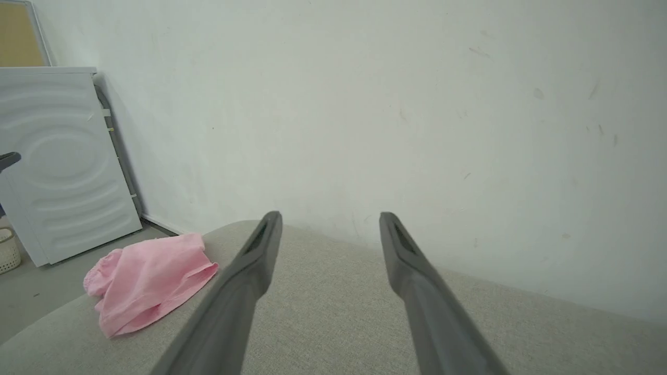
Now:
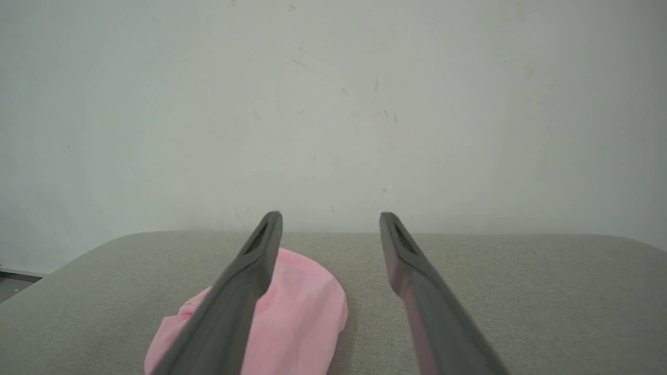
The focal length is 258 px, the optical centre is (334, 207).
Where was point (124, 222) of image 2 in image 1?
[246, 204]
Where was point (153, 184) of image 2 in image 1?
[278, 174]
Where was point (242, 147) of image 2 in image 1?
[376, 150]
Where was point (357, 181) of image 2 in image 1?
[524, 216]
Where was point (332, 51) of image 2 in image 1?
[534, 38]
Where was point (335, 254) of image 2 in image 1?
[503, 328]
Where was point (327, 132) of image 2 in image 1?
[496, 145]
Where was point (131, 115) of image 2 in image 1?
[271, 104]
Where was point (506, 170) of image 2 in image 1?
out of view
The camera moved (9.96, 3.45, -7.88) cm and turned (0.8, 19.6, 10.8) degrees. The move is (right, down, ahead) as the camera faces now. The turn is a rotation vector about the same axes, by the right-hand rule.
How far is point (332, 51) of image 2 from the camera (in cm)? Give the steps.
Match in image 1: (534, 38)
Lens distortion: too large to triangulate
Depth ≈ 48.6 cm
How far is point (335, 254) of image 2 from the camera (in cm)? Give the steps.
Match in image 1: (503, 328)
Lens distortion: small
With the camera's turn undone = (503, 328) rotated by (-0.8, -19.6, -10.8) degrees = (414, 292)
Disparity in x = 414 − 335 = 79 px
Pixels from centre = 414 − 334 = 80 px
Depth = (focal length × move right − pixels from centre × move ahead) ÷ disparity = (258 × 9.96 − 80 × (-7.88)) ÷ 79 = (2569.68 − (-630.4)) ÷ 79 = 3200.08 ÷ 79 = 40.5 cm
